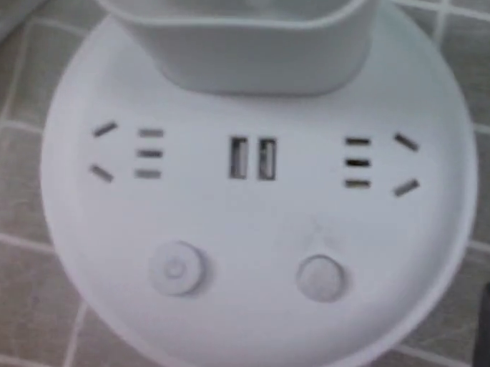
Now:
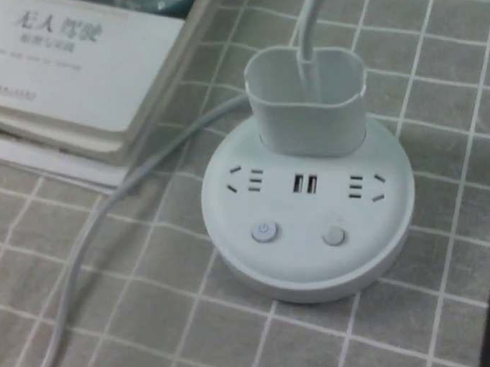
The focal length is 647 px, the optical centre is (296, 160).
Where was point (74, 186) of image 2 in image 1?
out of view
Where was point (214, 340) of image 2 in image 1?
out of view
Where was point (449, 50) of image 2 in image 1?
out of view
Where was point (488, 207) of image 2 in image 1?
out of view
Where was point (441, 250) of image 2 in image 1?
out of view
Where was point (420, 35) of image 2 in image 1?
out of view
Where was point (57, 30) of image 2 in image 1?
out of view
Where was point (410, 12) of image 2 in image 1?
out of view
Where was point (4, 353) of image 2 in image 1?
out of view
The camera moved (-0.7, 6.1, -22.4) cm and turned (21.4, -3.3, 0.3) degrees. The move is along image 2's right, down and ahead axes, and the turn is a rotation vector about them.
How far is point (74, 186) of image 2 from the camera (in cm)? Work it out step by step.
Match in image 1: out of view, so can't triangulate
Depth ≈ 45.3 cm
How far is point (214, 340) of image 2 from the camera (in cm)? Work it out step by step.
Match in image 1: out of view, so can't triangulate
Depth ≈ 38.8 cm
